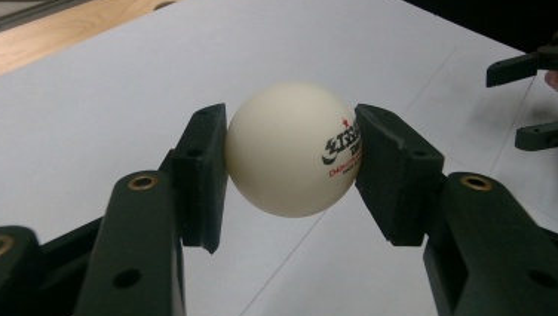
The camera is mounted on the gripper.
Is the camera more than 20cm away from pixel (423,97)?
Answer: Yes
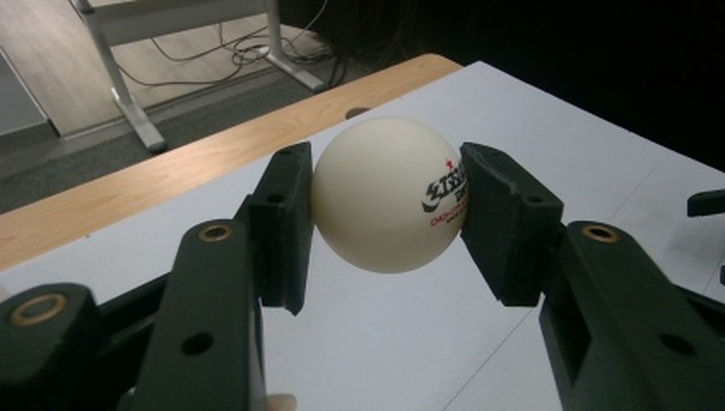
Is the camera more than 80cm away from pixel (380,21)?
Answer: Yes
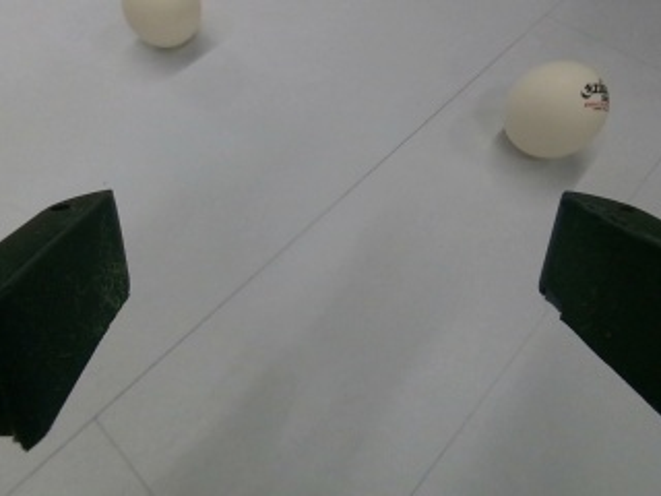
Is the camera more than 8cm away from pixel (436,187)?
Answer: Yes
